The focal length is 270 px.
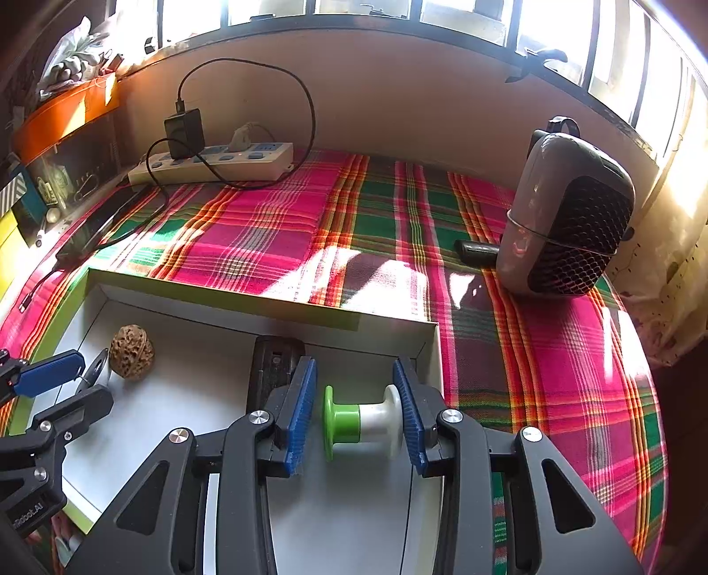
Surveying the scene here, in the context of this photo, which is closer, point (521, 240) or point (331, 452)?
point (331, 452)

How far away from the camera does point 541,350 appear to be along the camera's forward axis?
16.0cm

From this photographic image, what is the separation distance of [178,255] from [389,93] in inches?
12.70

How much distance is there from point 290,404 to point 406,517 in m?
0.080

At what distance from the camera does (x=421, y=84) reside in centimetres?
27.1

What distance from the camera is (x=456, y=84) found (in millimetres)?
260

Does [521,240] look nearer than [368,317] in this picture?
No

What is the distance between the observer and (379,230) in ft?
0.763

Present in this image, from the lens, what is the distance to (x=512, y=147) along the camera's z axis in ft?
1.005

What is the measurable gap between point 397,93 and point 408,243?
0.776ft

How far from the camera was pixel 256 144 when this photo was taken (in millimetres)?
309

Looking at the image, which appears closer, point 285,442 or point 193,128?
point 285,442

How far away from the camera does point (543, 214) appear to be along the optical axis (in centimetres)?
13.7

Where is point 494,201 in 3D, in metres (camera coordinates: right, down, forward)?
(0.186, -0.126, 0.307)

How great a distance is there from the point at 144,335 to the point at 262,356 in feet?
0.250

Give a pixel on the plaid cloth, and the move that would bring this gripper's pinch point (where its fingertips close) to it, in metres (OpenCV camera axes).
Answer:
[275, 230], offset (-0.067, -0.093, 0.093)

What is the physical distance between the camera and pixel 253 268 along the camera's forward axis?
0.186 m

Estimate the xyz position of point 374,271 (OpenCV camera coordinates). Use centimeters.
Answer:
(1.6, -1.8, 19.3)
